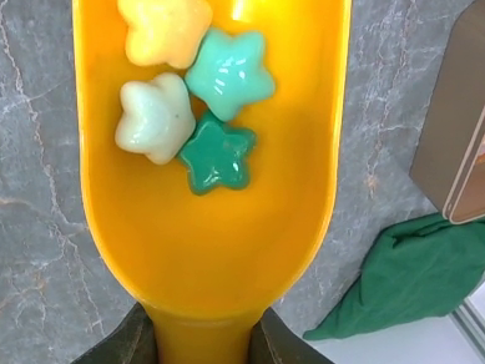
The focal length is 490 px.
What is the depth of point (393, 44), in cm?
33.8
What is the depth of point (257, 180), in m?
0.124
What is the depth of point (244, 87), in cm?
11.5
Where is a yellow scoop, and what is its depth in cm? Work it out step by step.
Position in the image: (208, 259)
Opposite edges: (91, 229), (324, 229)
Apparent span = 324 - 91 = 233 px
True span ≈ 5.0 cm
Depth = focal length × true span / apparent span = 490 × 5.0 / 233 = 10.5 cm
